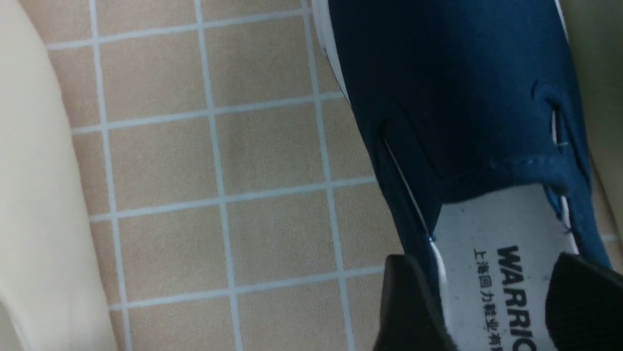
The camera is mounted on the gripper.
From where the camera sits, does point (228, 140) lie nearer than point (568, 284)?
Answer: No
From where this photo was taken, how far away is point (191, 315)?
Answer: 19.4 centimeters
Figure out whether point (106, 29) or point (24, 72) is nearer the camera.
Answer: Point (24, 72)
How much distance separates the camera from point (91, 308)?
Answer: 17.4 centimeters
